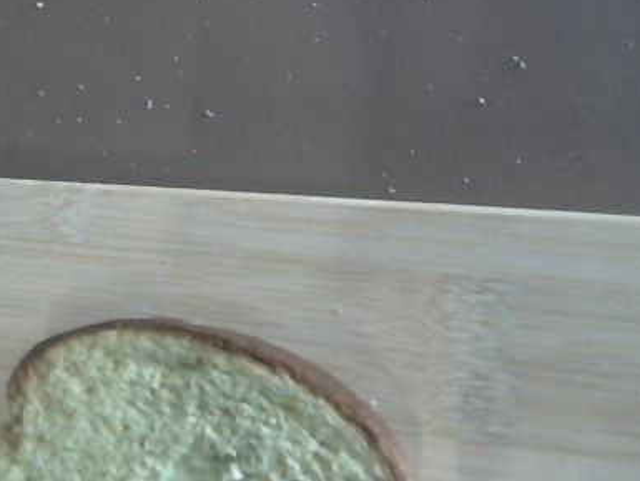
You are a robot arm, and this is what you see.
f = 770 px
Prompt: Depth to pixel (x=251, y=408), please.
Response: about 185 mm

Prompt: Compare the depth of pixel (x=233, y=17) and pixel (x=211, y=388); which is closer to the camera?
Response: pixel (x=211, y=388)

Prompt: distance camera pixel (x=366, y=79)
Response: about 214 mm

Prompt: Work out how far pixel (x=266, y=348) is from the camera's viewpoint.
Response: about 189 mm

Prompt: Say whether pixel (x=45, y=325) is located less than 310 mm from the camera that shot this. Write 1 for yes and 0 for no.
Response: 1

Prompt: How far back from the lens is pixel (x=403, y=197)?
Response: about 212 mm

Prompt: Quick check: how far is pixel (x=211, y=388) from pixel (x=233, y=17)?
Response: about 108 mm

